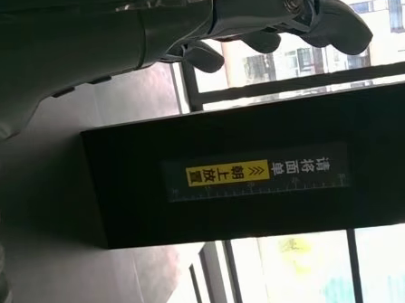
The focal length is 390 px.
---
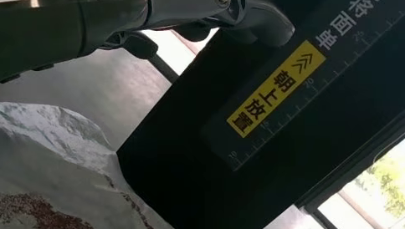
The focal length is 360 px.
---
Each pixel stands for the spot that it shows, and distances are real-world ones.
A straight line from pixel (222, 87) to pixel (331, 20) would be 3.5 inches long.
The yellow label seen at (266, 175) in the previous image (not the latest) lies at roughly 14.7 inches from the camera.
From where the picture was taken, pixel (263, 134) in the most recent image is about 10.6 inches away.
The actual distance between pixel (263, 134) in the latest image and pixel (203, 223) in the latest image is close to 3.5 inches.
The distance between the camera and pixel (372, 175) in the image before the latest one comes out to 13.5 inches.
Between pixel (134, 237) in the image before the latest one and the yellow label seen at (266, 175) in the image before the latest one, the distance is 6.2 inches.
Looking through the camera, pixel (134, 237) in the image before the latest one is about 16.8 inches away.
